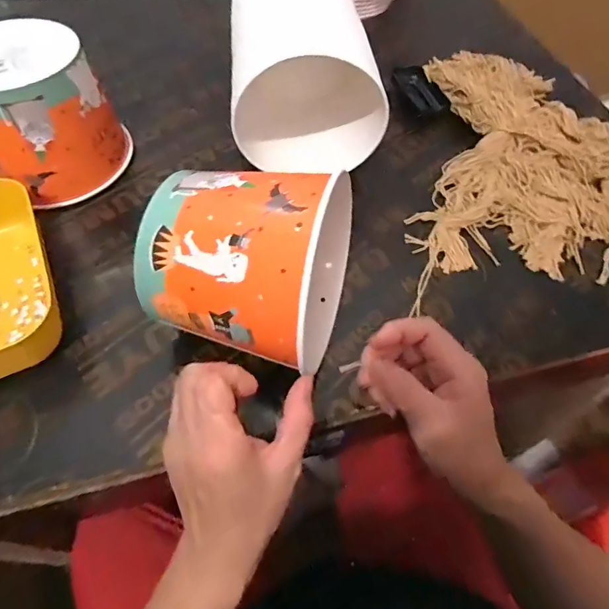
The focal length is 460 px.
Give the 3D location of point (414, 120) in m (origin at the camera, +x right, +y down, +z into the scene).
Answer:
(0.152, -0.256, 0.598)

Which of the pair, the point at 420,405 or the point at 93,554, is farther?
the point at 93,554

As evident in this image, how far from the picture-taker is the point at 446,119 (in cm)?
60.8

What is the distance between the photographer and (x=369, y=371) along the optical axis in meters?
0.328

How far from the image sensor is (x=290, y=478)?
309 mm

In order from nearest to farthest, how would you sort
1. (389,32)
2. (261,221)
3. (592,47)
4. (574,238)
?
(261,221), (574,238), (389,32), (592,47)

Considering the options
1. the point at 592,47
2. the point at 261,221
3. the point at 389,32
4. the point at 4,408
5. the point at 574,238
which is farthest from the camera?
the point at 592,47

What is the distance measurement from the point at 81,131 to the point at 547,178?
1.710 ft

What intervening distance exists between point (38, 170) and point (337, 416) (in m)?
0.381

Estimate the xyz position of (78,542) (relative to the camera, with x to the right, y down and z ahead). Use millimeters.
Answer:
(-290, 298, 660)

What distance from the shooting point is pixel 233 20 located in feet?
1.765

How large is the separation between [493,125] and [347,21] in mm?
228

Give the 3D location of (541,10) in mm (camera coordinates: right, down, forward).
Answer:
(790, -976, 1363)

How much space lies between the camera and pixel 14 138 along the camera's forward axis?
1.404 feet

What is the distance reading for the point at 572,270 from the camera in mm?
484

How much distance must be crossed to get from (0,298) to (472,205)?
0.500m

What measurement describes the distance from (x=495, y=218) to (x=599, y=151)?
160mm

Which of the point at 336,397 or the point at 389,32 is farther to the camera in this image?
the point at 389,32

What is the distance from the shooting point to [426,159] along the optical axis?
568 mm

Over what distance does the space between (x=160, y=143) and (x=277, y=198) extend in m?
0.319

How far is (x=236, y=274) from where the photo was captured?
31.5 centimetres

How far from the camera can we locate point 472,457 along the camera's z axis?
321 mm

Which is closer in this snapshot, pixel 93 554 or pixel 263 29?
pixel 263 29
